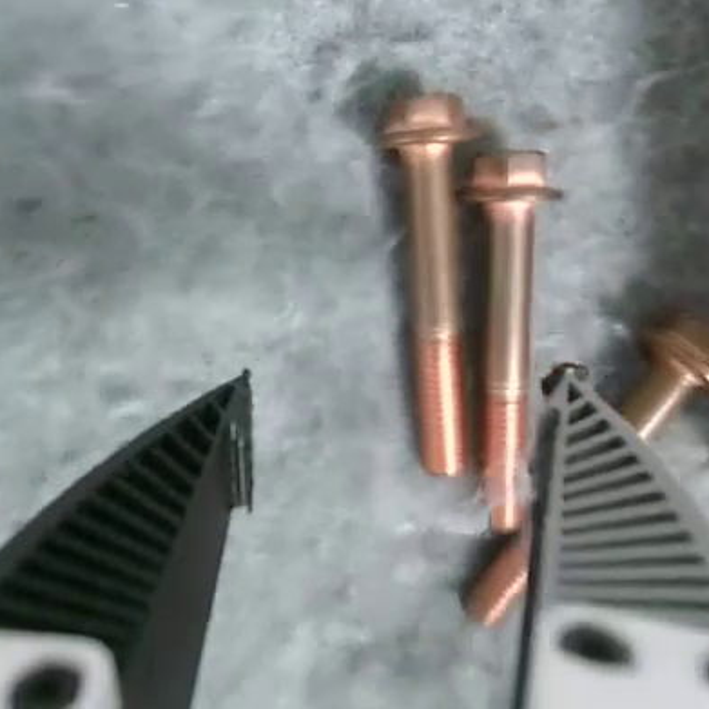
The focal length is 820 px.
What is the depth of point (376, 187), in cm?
16.9
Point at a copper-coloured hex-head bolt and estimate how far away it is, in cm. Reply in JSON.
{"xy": [425, 124], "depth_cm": 15.6}
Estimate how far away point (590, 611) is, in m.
0.075
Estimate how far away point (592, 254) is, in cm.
17.3
